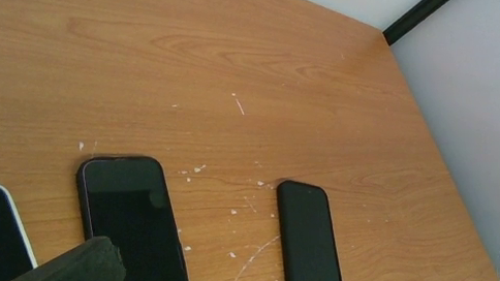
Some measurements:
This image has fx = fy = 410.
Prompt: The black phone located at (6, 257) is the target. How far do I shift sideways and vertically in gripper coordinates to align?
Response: It's 21 cm to the left and 14 cm down.

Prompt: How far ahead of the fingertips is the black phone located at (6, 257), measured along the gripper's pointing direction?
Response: 14 cm in the pointing direction.

